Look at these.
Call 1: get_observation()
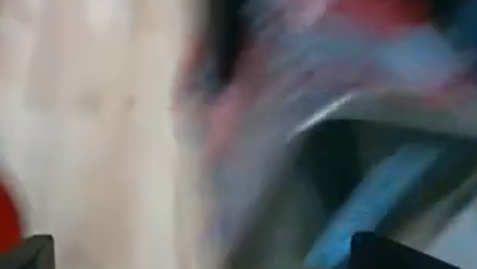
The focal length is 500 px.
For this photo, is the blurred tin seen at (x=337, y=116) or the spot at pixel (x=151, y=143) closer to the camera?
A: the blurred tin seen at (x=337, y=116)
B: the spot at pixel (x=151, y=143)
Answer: A
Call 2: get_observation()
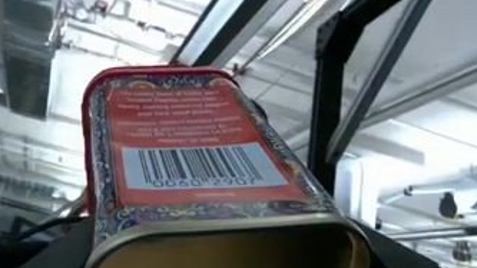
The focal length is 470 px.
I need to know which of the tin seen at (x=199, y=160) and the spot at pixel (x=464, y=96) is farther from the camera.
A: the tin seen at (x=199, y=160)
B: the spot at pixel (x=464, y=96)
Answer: B
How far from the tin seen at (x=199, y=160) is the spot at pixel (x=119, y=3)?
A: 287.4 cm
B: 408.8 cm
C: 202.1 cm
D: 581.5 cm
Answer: A
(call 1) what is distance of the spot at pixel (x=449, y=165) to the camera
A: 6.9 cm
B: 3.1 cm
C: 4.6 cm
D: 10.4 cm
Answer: D
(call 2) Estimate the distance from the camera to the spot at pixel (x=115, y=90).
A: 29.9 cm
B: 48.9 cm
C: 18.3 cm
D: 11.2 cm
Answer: D
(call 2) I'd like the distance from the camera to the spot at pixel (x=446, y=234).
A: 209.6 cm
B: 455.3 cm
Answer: B
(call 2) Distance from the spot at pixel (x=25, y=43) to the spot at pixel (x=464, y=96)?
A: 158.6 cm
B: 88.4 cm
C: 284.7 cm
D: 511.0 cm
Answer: C
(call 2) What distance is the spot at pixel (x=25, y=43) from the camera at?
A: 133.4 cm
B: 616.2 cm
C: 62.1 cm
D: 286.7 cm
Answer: D
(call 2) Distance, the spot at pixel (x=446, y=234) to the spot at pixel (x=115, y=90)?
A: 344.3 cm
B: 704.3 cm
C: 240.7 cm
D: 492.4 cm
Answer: D
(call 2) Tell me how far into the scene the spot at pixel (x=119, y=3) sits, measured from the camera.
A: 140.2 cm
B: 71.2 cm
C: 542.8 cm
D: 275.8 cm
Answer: D
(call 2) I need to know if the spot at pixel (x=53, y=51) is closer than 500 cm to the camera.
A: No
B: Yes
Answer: B
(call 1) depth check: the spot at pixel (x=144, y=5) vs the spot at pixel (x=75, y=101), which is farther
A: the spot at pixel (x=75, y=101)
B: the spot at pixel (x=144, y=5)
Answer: B
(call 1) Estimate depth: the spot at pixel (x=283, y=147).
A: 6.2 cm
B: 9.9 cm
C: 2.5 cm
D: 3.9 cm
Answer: B
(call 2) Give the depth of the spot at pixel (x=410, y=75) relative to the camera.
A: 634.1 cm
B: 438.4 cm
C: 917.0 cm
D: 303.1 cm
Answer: D
